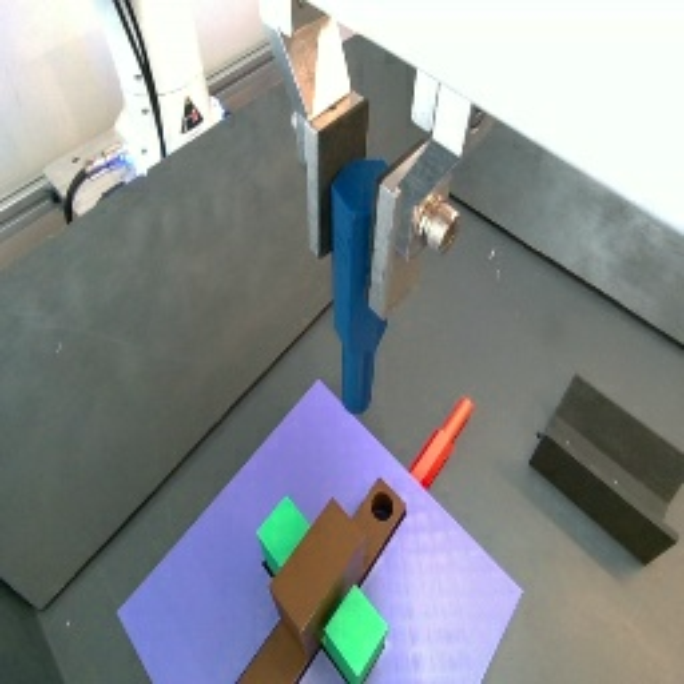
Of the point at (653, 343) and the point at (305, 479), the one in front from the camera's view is the point at (305, 479).
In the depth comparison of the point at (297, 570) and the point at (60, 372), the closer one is the point at (297, 570).
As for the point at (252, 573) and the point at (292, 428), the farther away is the point at (292, 428).
